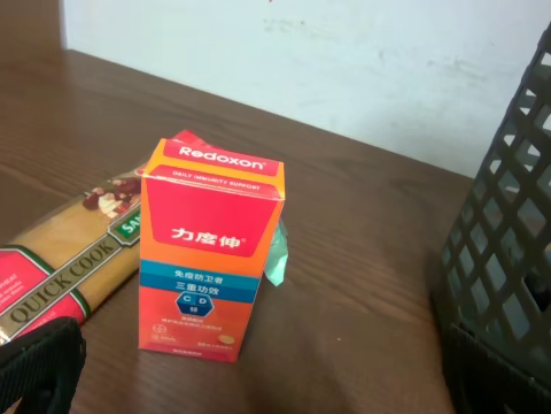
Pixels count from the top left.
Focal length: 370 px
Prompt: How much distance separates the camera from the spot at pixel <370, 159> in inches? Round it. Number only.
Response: 23

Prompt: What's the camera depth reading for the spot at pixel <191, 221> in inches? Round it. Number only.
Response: 7

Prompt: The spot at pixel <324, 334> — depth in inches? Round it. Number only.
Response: 12

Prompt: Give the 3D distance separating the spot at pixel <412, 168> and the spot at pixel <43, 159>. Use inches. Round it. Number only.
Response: 20

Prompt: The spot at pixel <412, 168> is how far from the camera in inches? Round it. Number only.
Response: 23

